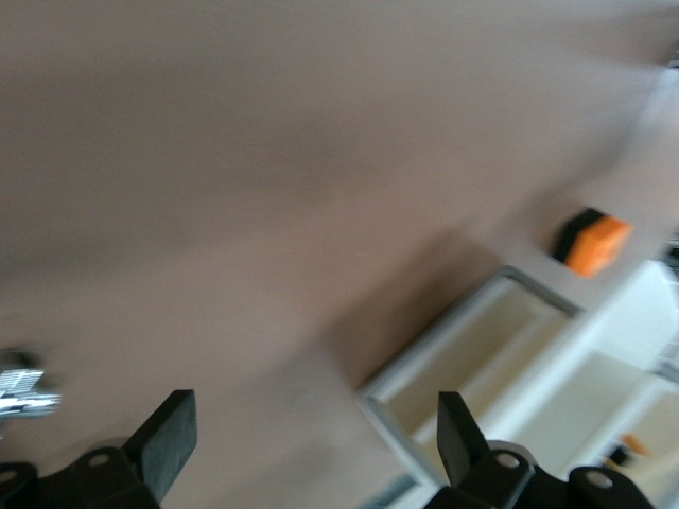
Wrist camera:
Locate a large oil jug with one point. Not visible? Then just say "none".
none
I'm wondering how far the spot at (x=658, y=148) is from the drawer near (x=499, y=350). A rough figure will do. Not visible? Then just say "none".
483 mm
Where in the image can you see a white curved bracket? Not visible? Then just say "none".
none
